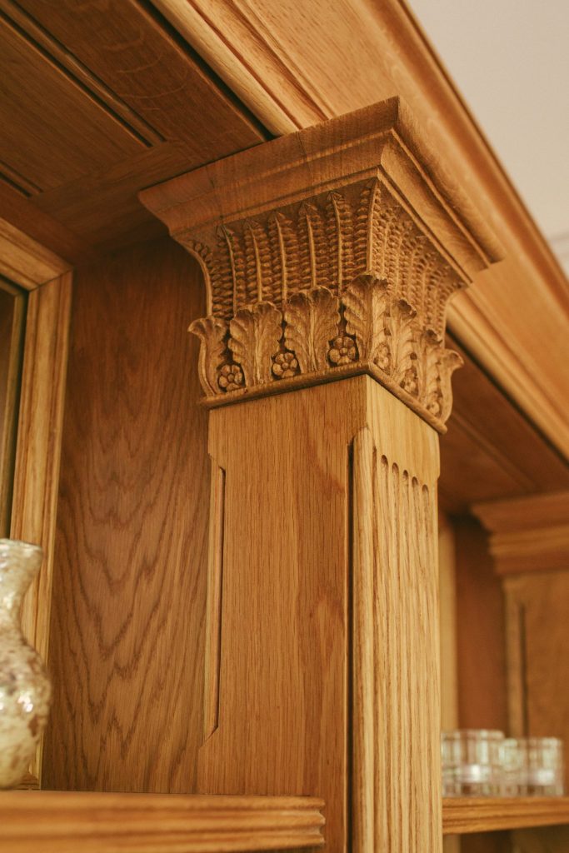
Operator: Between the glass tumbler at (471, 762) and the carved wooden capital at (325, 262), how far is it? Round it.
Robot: Around 70 cm.
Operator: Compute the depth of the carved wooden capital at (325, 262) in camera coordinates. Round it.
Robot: It's 113 cm away.
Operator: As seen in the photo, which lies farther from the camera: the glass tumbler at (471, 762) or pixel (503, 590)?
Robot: That's pixel (503, 590).
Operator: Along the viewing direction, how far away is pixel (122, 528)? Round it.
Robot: 118 cm.
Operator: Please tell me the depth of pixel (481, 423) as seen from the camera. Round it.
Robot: Looks like 172 cm.
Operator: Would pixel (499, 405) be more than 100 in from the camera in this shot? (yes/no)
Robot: no
